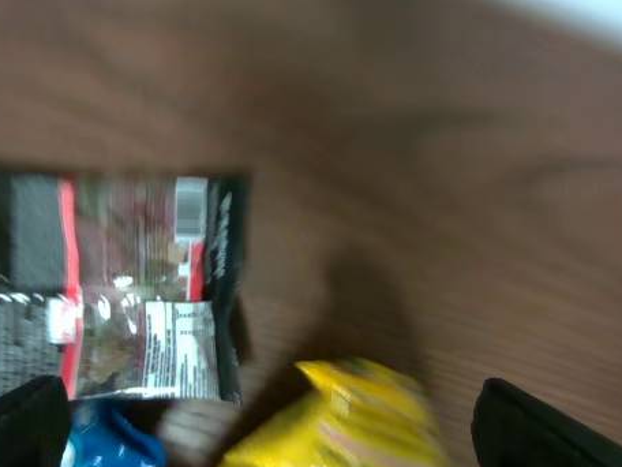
The distance from the fingertips to the barcode is fifteen centimetres.
The distance from the fingertips to the glossy yellow snack packet is nine centimetres.
